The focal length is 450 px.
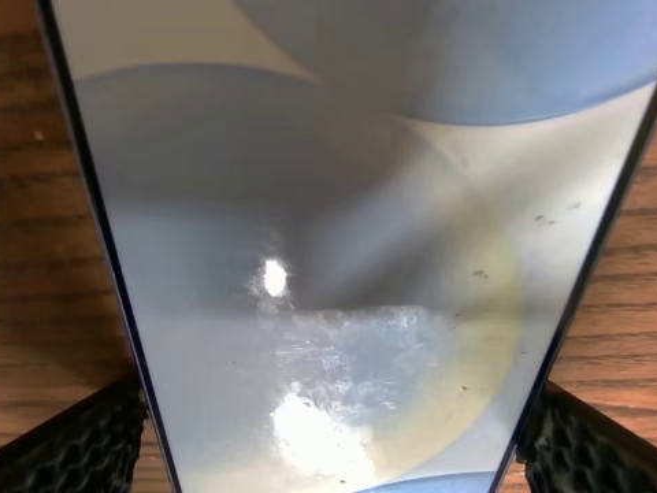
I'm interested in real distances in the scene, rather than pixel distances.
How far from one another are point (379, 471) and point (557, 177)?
71 millimetres

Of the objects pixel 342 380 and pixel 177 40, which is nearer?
pixel 177 40

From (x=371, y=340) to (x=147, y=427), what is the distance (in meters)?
0.06

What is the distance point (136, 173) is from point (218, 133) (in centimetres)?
1.4

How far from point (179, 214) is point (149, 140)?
0.038ft

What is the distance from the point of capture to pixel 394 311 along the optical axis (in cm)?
7.5

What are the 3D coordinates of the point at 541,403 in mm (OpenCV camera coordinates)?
(42, 31, 88)

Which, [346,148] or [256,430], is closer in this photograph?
[346,148]

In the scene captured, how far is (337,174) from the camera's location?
2.48 inches

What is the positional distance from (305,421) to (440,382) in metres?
0.03

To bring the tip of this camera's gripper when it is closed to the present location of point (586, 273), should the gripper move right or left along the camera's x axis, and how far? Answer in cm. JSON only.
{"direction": "right", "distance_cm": 4.7}

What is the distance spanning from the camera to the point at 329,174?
0.207ft

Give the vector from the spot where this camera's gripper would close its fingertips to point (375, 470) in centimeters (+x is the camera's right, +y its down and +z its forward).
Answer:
(1.4, 1.5, 0.2)

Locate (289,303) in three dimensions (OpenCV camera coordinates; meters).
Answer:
(-0.007, 0.009, 0.074)

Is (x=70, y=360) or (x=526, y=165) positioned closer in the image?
(x=526, y=165)

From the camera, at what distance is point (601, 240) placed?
0.240 ft

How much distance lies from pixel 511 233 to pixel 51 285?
0.255 ft

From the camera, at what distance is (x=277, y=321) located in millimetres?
76

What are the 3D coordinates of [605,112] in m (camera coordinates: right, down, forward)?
(0.037, -0.018, 0.060)

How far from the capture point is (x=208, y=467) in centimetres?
9.6

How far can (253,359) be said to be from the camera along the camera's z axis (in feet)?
0.26

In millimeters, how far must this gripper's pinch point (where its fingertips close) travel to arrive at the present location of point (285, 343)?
24

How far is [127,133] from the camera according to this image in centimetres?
5.9

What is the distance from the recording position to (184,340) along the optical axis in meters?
0.08
